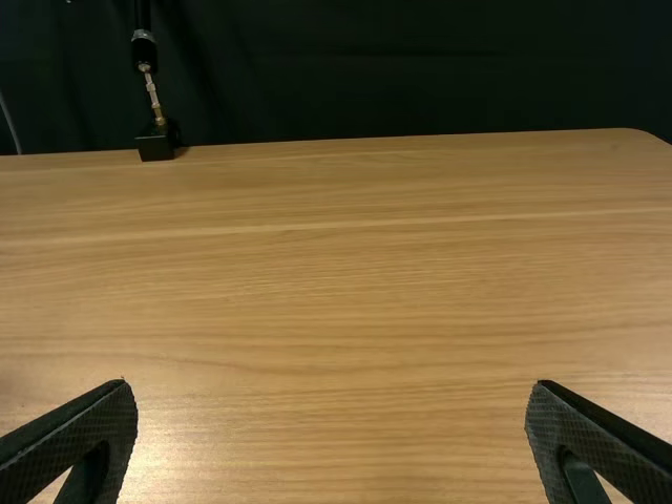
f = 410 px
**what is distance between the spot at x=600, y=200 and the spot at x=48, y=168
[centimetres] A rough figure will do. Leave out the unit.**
70

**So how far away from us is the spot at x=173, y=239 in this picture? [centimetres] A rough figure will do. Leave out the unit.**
41

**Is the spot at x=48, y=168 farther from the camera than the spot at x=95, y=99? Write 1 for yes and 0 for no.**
0

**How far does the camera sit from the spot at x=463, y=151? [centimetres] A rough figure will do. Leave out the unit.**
55

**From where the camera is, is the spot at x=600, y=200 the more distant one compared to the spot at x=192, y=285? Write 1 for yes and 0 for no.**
1

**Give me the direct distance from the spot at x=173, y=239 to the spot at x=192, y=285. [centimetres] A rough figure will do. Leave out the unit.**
8

